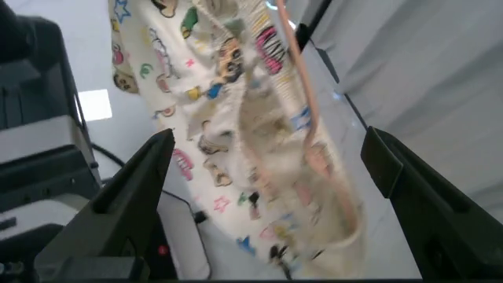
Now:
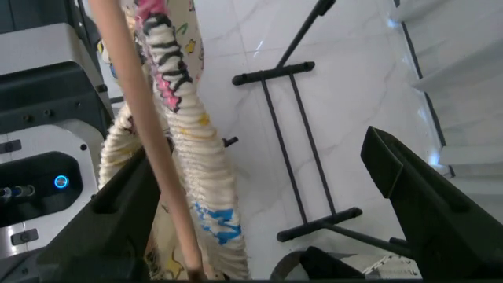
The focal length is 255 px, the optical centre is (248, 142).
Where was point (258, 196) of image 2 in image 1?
[242, 269]
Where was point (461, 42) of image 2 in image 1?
[393, 105]
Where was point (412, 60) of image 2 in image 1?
[361, 124]
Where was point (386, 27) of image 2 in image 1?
[333, 98]
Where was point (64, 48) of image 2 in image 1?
[65, 134]
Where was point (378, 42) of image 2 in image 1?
[329, 111]
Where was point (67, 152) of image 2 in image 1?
[61, 223]
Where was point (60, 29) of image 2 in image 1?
[61, 120]
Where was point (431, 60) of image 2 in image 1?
[375, 121]
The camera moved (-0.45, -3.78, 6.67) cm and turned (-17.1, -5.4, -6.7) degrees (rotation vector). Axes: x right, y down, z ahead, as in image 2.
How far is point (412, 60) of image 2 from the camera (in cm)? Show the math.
Same point in image 1: (361, 124)
Lens distortion: small
Corrected for the turn = (361, 124) rotated by (17.1, 5.4, 6.7) degrees = (406, 57)
Parallax in x = 406 - 412 = -6 px, too small to triangulate
Estimated depth: about 136.6 cm
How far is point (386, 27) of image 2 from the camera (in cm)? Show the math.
Same point in image 1: (333, 98)
Lens distortion: small
Corrected for the turn = (333, 98) rotated by (17.1, 5.4, 6.7) degrees = (381, 23)
Parallax in x = 381 - 386 = -5 px, too small to triangulate
Estimated depth: about 137.9 cm
